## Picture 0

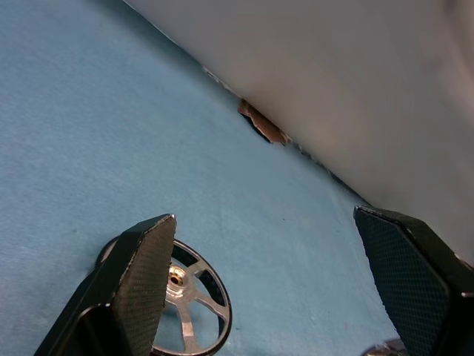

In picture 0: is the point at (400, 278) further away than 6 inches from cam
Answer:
no
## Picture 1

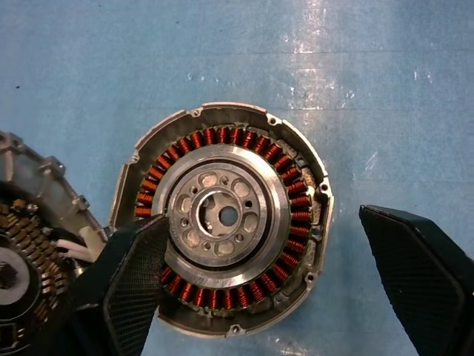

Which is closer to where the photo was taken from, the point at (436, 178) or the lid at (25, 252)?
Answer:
the lid at (25, 252)
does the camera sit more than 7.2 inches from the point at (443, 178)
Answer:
no
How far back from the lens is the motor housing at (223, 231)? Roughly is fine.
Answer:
5 inches
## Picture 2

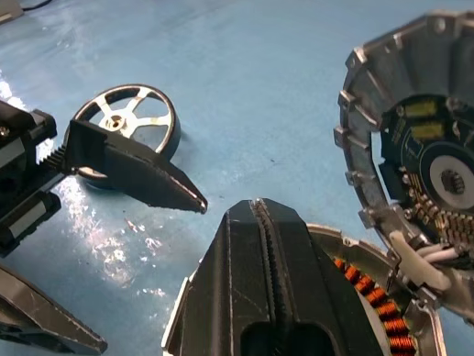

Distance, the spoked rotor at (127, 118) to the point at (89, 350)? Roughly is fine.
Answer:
7 inches
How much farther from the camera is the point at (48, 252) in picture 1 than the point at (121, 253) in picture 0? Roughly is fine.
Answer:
1 inch
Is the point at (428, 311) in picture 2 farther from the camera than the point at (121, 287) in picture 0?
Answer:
yes
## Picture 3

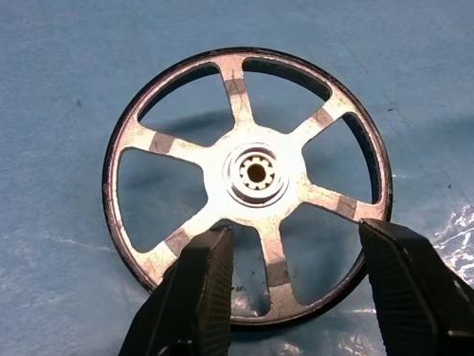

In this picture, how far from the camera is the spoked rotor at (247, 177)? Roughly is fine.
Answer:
4 inches
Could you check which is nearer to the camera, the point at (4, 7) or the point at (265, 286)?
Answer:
the point at (265, 286)
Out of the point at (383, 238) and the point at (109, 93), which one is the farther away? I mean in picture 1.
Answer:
the point at (109, 93)
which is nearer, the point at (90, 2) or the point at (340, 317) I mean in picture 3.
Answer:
the point at (340, 317)
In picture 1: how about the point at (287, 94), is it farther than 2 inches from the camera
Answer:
yes
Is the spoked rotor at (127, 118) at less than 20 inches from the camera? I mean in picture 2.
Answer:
yes
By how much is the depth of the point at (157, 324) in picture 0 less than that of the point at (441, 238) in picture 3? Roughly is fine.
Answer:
2 inches
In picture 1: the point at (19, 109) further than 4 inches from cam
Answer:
yes
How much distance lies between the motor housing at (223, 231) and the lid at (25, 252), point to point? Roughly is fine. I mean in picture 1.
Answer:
3 inches
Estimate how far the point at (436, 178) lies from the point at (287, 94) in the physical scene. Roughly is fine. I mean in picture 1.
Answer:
3 inches
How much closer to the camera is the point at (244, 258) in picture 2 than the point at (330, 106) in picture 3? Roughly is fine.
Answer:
2 inches
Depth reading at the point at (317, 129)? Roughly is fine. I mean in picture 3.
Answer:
5 inches
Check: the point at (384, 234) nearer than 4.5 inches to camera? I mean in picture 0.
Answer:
yes
